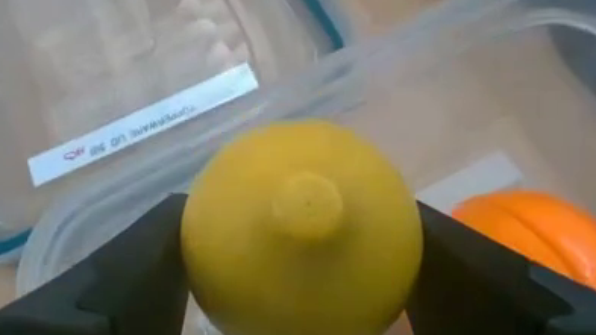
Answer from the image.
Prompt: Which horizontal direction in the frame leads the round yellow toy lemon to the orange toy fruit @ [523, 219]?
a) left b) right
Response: b

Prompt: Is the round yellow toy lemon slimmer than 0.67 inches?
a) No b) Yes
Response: a

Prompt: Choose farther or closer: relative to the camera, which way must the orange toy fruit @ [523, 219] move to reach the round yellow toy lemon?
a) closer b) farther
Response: a

